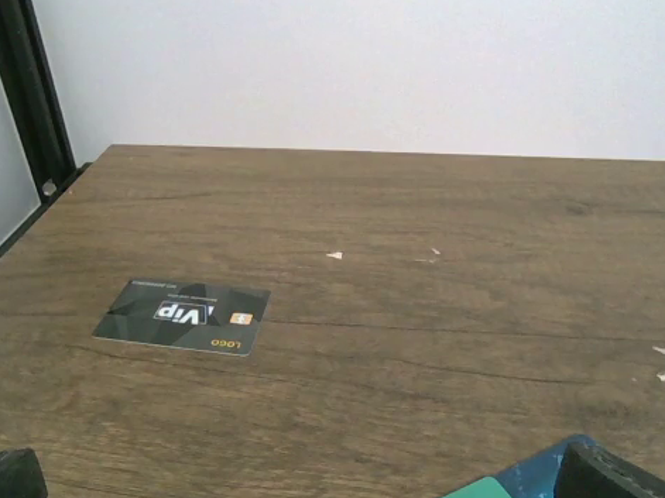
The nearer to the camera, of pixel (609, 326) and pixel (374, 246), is pixel (609, 326).
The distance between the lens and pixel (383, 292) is three hundred seventeen millimetres.
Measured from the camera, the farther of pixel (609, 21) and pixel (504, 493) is pixel (609, 21).
